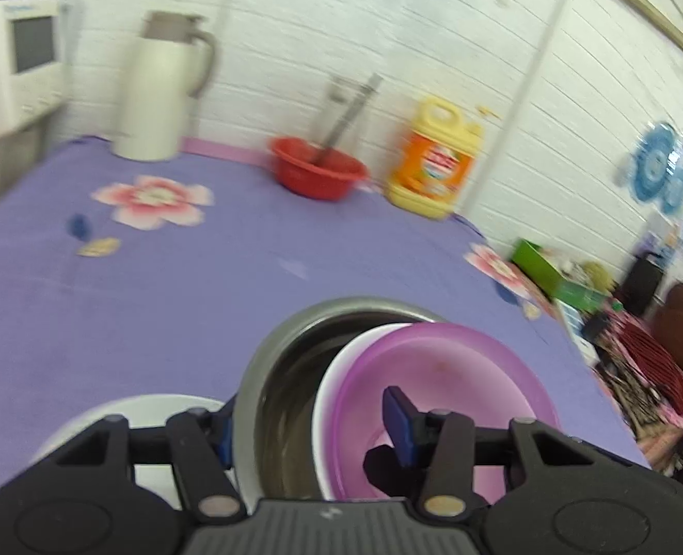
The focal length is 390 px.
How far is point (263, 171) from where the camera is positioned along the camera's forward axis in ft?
2.21

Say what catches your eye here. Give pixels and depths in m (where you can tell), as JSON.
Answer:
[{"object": "white bowl", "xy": [336, 370]}, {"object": "white thermos jug", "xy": [157, 87], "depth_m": 0.499}, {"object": "white plate", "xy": [136, 408], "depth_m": 0.191}, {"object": "purple plastic bowl", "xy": [446, 365], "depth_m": 0.158}, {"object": "red basin", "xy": [316, 172], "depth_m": 0.587}, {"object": "steel bowl", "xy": [270, 349], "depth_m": 0.138}]

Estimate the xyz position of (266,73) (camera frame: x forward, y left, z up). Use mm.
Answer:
(645, 139, 388)

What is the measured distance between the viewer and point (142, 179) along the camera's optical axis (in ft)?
1.62

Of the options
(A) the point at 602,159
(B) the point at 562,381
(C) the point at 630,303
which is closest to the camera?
(B) the point at 562,381

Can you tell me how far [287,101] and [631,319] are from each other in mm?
1323

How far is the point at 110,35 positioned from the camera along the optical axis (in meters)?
0.51

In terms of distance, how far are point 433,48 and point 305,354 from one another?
74.7 centimetres

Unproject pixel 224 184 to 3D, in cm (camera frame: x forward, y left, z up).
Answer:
(56.7, 18.0, 14.6)

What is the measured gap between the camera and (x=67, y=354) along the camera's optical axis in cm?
23.3

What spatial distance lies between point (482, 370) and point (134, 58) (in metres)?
0.64

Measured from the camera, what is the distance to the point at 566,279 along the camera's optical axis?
2.813 ft

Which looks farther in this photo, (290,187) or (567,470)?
(290,187)

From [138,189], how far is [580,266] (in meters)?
1.08

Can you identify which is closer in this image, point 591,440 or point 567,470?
point 567,470

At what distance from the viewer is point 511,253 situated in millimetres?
1033

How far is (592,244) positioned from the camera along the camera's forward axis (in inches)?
43.06

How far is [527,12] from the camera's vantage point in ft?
2.07
